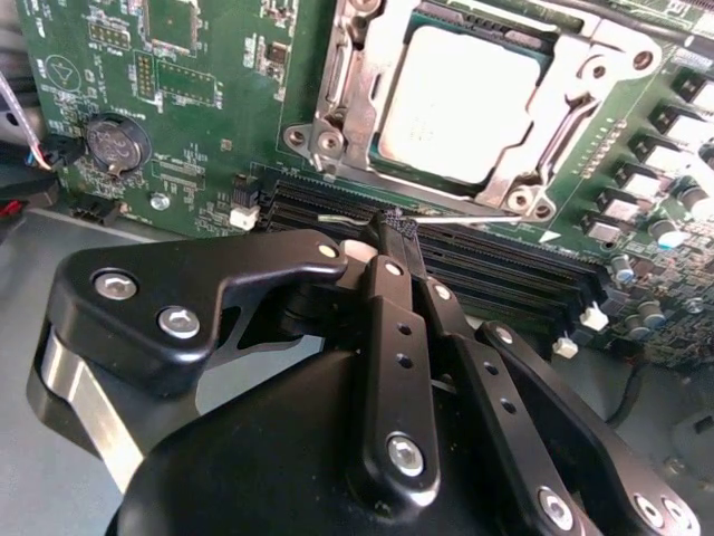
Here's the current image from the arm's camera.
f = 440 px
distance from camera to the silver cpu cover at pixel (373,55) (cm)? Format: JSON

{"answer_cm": 12.9}

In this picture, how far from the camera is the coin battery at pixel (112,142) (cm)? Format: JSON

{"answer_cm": 16.3}

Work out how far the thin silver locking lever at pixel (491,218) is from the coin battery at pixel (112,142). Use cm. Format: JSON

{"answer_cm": 14.4}

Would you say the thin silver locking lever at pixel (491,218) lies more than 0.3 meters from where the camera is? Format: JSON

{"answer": false}

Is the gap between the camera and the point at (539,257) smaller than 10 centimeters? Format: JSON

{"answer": false}

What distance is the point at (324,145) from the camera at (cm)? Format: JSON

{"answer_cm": 15.2}

